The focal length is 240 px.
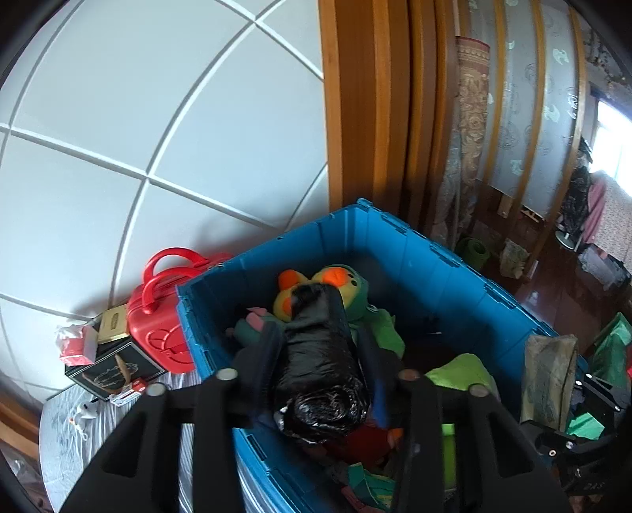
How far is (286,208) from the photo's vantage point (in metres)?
0.69

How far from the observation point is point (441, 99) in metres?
0.57

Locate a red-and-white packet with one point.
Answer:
[75,343]

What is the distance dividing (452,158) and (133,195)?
41.39 inches

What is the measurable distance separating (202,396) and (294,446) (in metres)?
0.34

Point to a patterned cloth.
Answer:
(71, 434)

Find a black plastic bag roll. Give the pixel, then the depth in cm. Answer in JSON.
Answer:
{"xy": [320, 367], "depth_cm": 8.8}

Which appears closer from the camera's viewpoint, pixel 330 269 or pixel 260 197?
pixel 330 269

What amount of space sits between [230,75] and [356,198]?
0.47 metres

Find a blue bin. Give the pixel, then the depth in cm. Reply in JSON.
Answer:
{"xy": [415, 268], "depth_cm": 43.7}

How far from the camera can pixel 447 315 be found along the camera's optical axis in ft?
1.33

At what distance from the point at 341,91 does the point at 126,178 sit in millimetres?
506

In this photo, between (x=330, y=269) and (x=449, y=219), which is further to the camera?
(x=449, y=219)

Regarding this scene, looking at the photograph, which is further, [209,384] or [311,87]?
[311,87]

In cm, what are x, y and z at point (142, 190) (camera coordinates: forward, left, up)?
(41.1, 37.8, 16.9)

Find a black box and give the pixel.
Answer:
(114,367)

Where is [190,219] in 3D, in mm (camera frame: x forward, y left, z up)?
(526, 303, 116)

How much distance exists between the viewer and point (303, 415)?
0.08 meters

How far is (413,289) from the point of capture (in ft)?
1.51

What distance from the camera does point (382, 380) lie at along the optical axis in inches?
2.97

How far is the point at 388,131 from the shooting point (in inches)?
20.64

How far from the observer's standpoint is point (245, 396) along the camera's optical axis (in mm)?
69

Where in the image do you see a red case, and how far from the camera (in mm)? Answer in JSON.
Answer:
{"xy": [158, 328], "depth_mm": 407}
